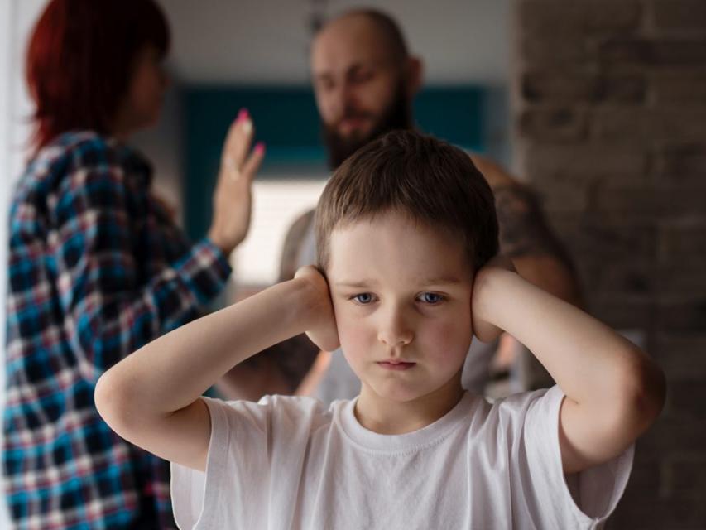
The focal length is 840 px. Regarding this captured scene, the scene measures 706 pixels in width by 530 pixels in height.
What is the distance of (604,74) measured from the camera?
1986 millimetres

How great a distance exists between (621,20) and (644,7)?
0.06 metres

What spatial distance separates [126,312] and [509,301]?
1.81 feet

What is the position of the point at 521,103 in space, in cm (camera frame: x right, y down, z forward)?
(40, -39, 201)

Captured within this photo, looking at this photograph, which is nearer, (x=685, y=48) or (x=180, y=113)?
(x=685, y=48)

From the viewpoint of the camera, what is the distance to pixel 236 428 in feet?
2.42

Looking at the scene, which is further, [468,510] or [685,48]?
[685,48]

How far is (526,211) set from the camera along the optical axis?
1146 mm

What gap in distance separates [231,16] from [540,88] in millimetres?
2300

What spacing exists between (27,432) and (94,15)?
1.94ft

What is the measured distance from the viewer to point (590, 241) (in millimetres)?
2004

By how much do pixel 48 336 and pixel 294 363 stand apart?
400 millimetres

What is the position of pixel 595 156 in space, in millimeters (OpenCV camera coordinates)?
(576, -257, 2004)

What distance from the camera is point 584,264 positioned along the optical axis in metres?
2.01

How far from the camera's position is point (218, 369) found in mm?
709

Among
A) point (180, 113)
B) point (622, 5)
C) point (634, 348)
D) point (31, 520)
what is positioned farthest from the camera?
point (180, 113)

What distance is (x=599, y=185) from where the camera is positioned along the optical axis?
2004mm

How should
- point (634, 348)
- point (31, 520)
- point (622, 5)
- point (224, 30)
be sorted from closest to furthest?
point (634, 348) → point (31, 520) → point (622, 5) → point (224, 30)

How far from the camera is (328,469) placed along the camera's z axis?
738 mm

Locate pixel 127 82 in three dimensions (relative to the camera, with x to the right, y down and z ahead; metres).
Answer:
(-0.33, -0.27, 1.24)

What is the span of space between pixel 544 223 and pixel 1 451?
802mm

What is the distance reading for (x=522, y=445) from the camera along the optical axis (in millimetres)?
712
